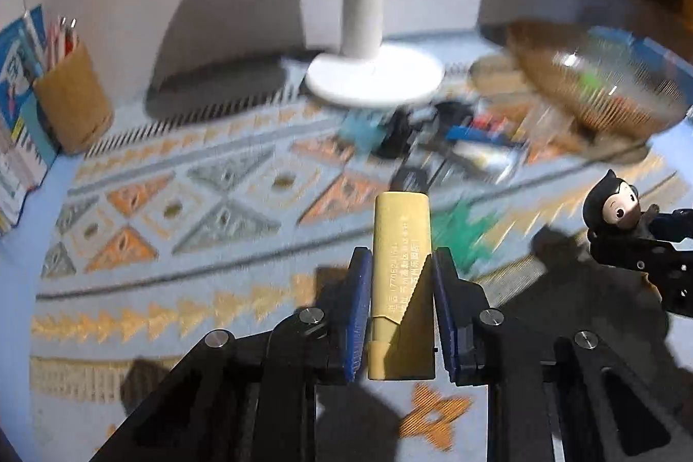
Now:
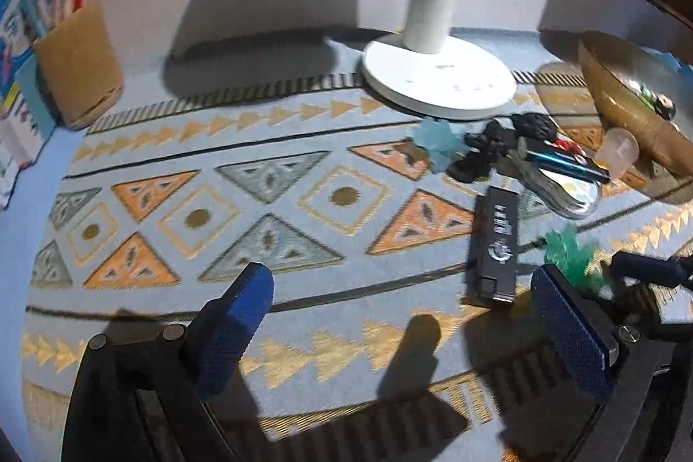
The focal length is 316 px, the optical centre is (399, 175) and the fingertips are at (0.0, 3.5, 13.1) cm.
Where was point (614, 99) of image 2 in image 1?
[544, 77]
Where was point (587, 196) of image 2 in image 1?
[502, 167]
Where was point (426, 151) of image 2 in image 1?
[353, 139]
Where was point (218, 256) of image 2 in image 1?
[187, 235]
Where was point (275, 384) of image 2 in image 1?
[223, 324]
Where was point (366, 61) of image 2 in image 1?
[309, 72]
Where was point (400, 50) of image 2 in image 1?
[337, 59]
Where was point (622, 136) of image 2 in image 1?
[542, 110]
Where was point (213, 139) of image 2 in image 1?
[185, 149]
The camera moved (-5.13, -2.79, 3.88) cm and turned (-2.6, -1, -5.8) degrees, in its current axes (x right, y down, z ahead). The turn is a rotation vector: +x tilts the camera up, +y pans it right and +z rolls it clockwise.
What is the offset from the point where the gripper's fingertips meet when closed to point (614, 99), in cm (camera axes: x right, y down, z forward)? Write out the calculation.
In image 1: (544, 77)
Lens distortion: too large to triangulate
Depth: about 24.7 cm
Right of the camera: about 20.9 cm
Down from the camera: about -7.4 cm
Offset = (right, down, depth) - fingertips = (20.9, -7.4, 24.7) - (0.0, 3.5, 13.1) = (20.9, -10.9, 11.6) cm
Is that point where the fingertips would close? no
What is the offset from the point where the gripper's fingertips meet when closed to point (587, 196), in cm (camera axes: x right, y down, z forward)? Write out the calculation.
In image 1: (502, 167)
Lens distortion: too large to triangulate
Depth: about 20.4 cm
Right of the camera: about 14.0 cm
Down from the camera: about 1.6 cm
Offset = (right, down, depth) - fingertips = (14.0, 1.6, 20.4) - (0.0, 3.5, 13.1) = (14.0, -1.9, 7.3) cm
Is that point where the fingertips would close? no
